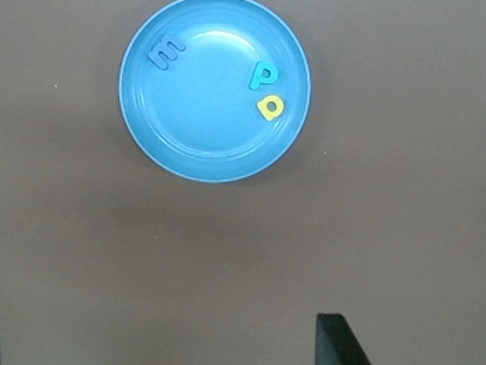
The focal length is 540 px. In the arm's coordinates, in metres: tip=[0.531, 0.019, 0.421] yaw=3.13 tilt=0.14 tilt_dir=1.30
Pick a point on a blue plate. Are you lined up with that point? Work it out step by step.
Blue plate: at (214, 89)
Where the gripper would land: (197, 94)
Gap right in the picture ≈ 0.018 m
Gap up in the picture ≈ 0.005 m
Picture right, in the arm's axes = (cos(yaw), sin(yaw)) = (cos(3.13), sin(3.13)) = (-1.000, 0.012)
Picture up, in the arm's axes = (-sin(yaw), cos(yaw)) = (-0.012, -1.000)
Move = gap right × picture right + gap up × picture up = 0.018 × (-1.000, 0.012) + 0.005 × (-0.012, -1.000) = (-0.018, -0.005) m
Target = tip + move = (0.531, 0.019) + (-0.018, -0.005) = (0.513, 0.014) m
Length of the move = √((-0.018)² + (-0.005)²) = 0.019 m
Lined up (within 0.02 m)? 0.019 < 0.02, so yes
